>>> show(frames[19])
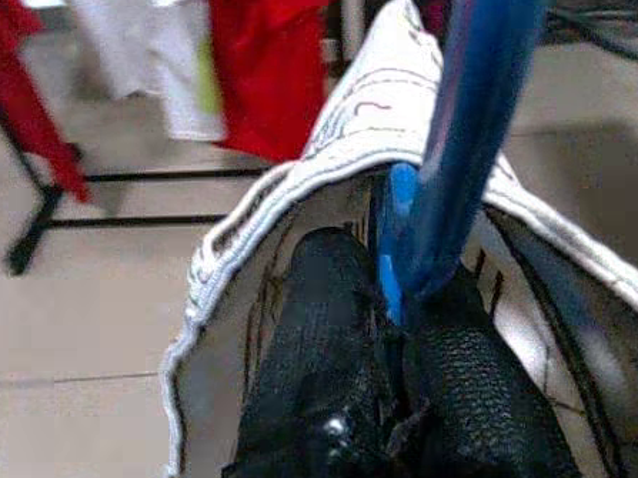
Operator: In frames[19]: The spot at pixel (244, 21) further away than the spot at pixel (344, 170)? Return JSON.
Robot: {"value": true}
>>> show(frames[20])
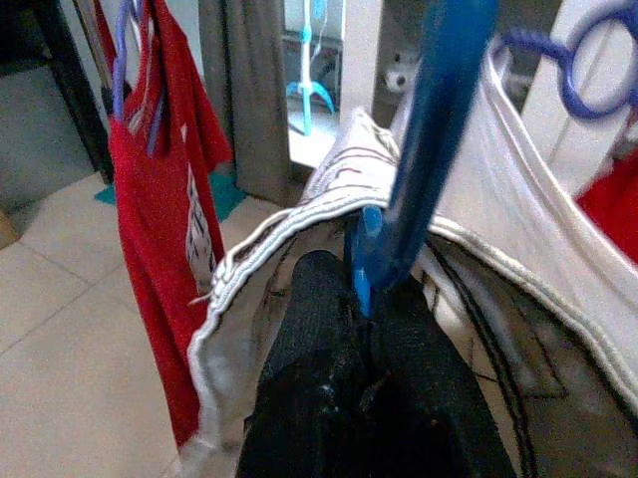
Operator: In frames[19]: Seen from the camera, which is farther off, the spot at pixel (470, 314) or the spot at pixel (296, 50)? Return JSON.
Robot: {"value": "spot at pixel (296, 50)"}
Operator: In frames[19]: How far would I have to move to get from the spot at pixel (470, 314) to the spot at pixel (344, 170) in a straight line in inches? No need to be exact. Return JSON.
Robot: {"value_in": 1}
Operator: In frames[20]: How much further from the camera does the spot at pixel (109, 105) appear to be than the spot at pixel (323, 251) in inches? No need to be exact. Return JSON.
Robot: {"value_in": 12}
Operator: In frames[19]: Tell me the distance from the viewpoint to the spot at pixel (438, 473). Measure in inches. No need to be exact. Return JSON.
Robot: {"value_in": 2}
